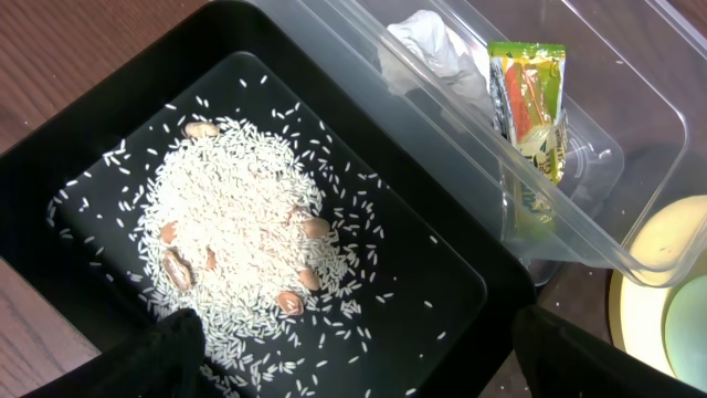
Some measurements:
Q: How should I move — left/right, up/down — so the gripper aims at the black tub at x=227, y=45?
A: Go 8.6 cm left and 6.0 cm up.
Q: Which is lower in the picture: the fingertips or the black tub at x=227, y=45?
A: In the picture, the fingertips appear lower than the black tub at x=227, y=45.
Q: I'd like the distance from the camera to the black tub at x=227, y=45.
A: 23.9 cm from the camera.
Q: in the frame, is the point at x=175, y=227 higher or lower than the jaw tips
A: The point at x=175, y=227 is higher in the frame.
